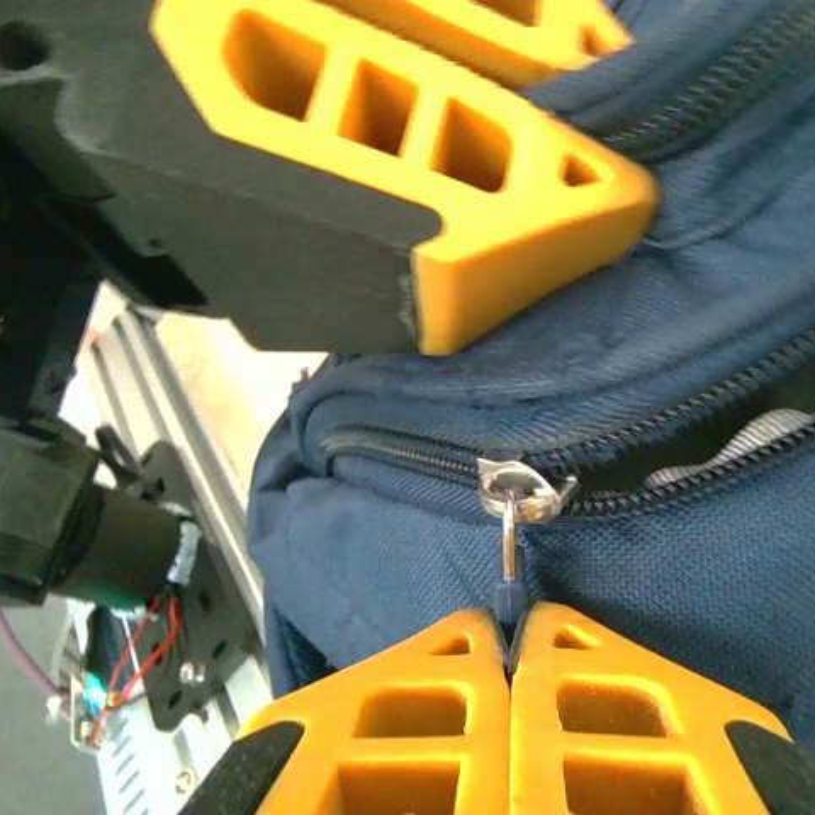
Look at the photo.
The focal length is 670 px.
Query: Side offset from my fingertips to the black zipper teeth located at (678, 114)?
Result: 20 millimeters to the right
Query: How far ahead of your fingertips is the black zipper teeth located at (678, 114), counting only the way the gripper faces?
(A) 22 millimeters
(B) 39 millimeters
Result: A
